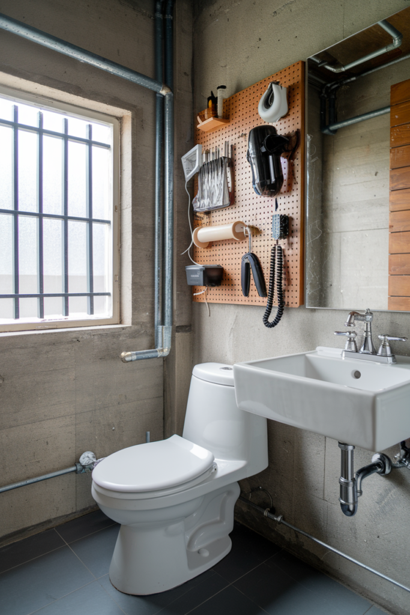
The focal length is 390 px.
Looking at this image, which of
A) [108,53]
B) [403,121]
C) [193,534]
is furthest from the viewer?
[108,53]

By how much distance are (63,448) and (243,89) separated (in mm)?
1952

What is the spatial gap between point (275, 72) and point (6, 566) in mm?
2396

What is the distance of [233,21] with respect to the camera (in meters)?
1.97

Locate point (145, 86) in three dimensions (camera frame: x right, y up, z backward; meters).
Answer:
(-0.31, 1.15, -2.02)

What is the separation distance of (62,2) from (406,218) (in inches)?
71.1

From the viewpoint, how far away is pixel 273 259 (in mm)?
1678

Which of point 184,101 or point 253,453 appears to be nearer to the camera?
point 253,453

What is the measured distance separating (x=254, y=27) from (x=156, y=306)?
4.76ft

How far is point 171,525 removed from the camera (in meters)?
1.49

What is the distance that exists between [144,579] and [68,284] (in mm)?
1366

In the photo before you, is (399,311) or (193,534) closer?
(399,311)

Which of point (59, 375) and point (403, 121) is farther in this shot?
point (59, 375)

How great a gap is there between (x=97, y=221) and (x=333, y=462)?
1644 millimetres

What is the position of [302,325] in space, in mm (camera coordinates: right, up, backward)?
(416, -75, -1658)

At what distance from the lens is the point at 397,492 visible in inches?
53.7

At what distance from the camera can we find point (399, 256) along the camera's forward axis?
136cm

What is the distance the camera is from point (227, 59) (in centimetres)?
200

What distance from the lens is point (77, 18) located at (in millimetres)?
1853

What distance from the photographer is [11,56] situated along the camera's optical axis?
5.52 ft

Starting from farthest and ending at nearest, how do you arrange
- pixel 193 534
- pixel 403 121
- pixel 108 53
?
pixel 108 53 > pixel 193 534 > pixel 403 121

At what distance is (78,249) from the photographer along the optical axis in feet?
6.79

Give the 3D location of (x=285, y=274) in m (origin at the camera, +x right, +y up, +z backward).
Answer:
(0.35, 0.14, -1.70)
